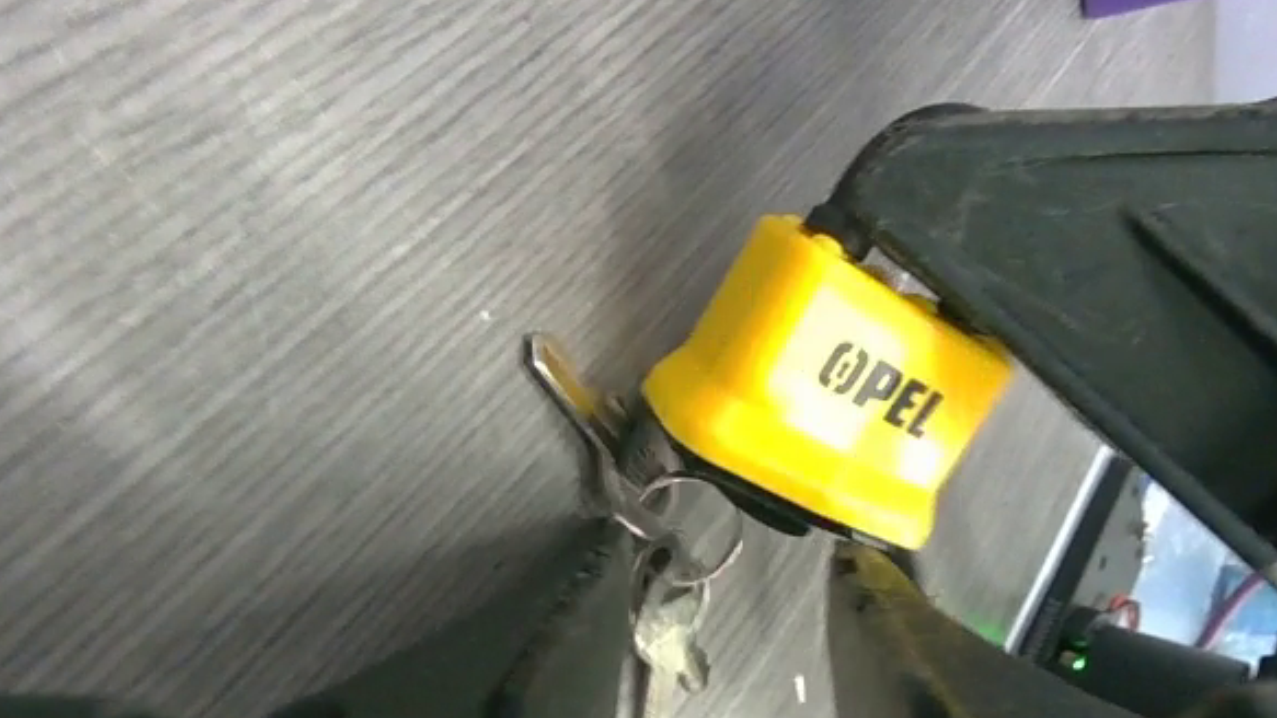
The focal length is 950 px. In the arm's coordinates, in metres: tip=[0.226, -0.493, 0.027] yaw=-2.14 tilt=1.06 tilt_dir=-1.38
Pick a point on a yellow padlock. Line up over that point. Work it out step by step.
Yellow padlock: pixel (826, 406)
Where the gripper would land: (651, 541)
Offset right in the picture: about 0.002 m
Offset up in the picture: about 0.026 m
Picture right, in the arm's axes = (cos(yaw), sin(yaw)) = (cos(-2.14), sin(-2.14)) = (-0.539, -0.842)
Picture up, in the arm's axes = (-sin(yaw), cos(yaw)) = (0.842, -0.539)
Move = offset right * picture right + offset up * picture up = 0.002 * (-0.539, -0.842) + 0.026 * (0.842, -0.539) = (0.021, -0.016) m
Goal = tip + move = (0.226, -0.493) + (0.021, -0.016) = (0.247, -0.509) m
Distance to move = sqrt(0.021^2 + (-0.016)^2) = 0.026 m
Already lined up (within 0.02 m)? 0.026 >= 0.02, so no
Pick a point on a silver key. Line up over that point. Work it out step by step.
Silver key: pixel (572, 406)
Where the gripper would land: (651, 541)
Offset right in the picture: about -0.018 m
Offset up in the picture: about 0.026 m
Picture right, in the arm's axes = (cos(yaw), sin(yaw)) = (cos(-2.14), sin(-2.14)) = (-0.539, -0.842)
Picture up, in the arm's axes = (-sin(yaw), cos(yaw)) = (0.842, -0.539)
Move = offset right * picture right + offset up * picture up = -0.018 * (-0.539, -0.842) + 0.026 * (0.842, -0.539) = (0.032, 0.001) m
Goal = tip + move = (0.226, -0.493) + (0.032, 0.001) = (0.258, -0.492) m
Distance to move = sqrt(0.032^2 + 0.001^2) = 0.032 m
Already lined up (within 0.02 m)? 0.032 >= 0.02, so no
